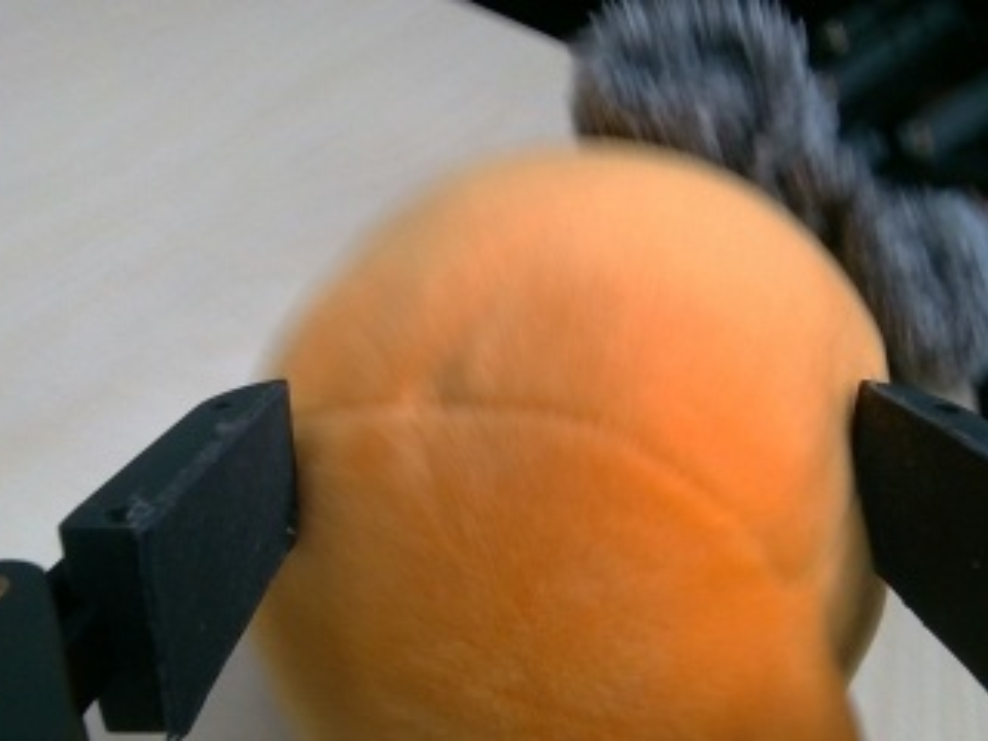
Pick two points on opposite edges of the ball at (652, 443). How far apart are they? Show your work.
Physical size: about 7.5 cm
Edges: (297, 443), (847, 443)
Apparent size = 847 - 297 = 550 px
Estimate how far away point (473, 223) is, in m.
0.091
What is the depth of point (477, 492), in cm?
8.1
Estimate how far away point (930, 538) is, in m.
0.080
